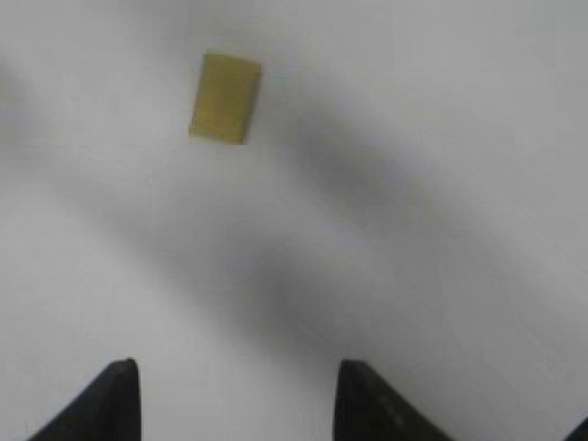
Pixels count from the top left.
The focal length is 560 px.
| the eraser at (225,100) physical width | 24mm |
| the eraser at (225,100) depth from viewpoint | 218mm |
